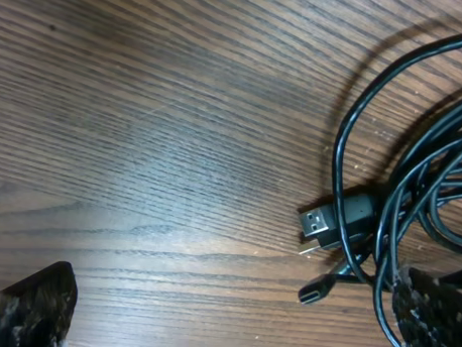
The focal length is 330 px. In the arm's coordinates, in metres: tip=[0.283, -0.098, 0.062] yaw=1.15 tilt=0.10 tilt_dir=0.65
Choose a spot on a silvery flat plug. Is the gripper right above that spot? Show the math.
Silvery flat plug: pixel (318, 224)
Going straight down, the gripper lands at: (223, 164)
Gap right in the picture ≈ 0.049 m
Gap up in the picture ≈ -0.034 m
Picture right, in the arm's axes = (cos(yaw), sin(yaw)) = (cos(1.15), sin(1.15)) = (0.408, 0.913)
Picture up, in the arm's axes = (-sin(yaw), cos(yaw)) = (-0.913, 0.408)
Move = gap right × picture right + gap up × picture up = 0.049 × (0.408, 0.913) + (-0.034) × (-0.913, 0.408) = (0.051, 0.031) m
New position = tip + move = (0.283, -0.098) + (0.051, 0.031) = (0.334, -0.067) m
Distance to move = √(0.051² + 0.031²) = 0.060 m
Lined up (within 0.02 m)? 0.060 ≥ 0.02, so no
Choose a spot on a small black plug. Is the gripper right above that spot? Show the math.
Small black plug: pixel (316, 293)
Going straight down, the gripper lands at: (223, 164)
Gap right in the picture ≈ 0.054 m
Gap up in the picture ≈ -0.083 m
Picture right, in the arm's axes = (cos(yaw), sin(yaw)) = (cos(1.15), sin(1.15)) = (0.408, 0.913)
Picture up, in the arm's axes = (-sin(yaw), cos(yaw)) = (-0.913, 0.408)
Move = gap right × picture right + gap up × picture up = 0.054 × (0.408, 0.913) + (-0.083) × (-0.913, 0.408) = (0.098, 0.015) m
New position = tip + move = (0.283, -0.098) + (0.098, 0.015) = (0.381, -0.083) m
Distance to move = √(0.098² + 0.015²) = 0.099 m
Lined up (within 0.02 m)? 0.099 ≥ 0.02, so no
